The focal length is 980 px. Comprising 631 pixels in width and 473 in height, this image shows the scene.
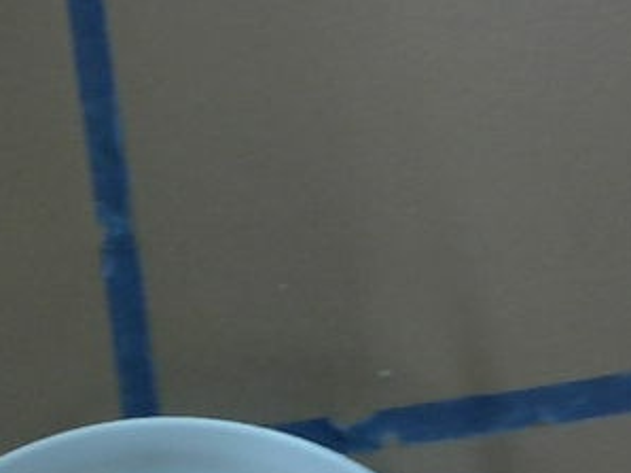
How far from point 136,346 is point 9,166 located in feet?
0.193

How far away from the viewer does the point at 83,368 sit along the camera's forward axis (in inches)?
9.83

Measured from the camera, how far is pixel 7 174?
255 mm

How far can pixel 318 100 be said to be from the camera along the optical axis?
25.8 cm

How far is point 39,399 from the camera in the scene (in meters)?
0.249

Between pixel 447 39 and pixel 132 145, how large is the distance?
0.088 metres

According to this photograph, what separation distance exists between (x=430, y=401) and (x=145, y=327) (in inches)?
2.96

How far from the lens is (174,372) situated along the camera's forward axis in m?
0.249

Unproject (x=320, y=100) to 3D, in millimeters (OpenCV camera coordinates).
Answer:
(1, -36, 258)

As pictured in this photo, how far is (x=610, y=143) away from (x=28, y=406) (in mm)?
164

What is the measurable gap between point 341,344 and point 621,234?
7.6 centimetres

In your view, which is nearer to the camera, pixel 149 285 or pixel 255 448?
pixel 255 448

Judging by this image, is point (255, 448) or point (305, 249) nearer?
point (255, 448)

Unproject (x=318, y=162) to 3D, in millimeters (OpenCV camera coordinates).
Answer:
(1, -19, 256)

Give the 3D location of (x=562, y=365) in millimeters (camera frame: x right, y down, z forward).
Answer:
(62, 32, 250)

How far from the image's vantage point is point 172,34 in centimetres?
26.0

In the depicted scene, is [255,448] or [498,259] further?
[498,259]

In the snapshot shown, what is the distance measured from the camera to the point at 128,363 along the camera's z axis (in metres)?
0.250

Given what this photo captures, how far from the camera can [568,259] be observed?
0.253 metres

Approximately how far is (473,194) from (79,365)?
4.36 inches

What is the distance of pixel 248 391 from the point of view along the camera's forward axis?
249 millimetres
